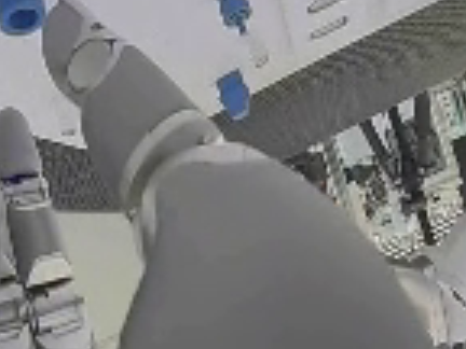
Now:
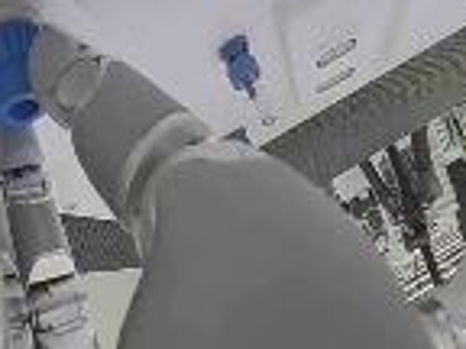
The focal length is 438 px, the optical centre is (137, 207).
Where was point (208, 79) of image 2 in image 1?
[203, 19]
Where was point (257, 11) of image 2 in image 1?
out of view
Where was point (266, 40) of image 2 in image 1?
out of view
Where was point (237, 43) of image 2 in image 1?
out of view
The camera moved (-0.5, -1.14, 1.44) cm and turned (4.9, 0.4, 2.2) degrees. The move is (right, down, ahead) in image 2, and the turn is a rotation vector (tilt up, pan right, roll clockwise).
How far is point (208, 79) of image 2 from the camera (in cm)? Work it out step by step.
Match in image 1: (203, 19)
Lens distortion: too large to triangulate
Depth ~ 20.7 cm
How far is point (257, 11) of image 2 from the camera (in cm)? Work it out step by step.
Match in image 1: out of view, so can't triangulate
Depth ~ 17.0 cm
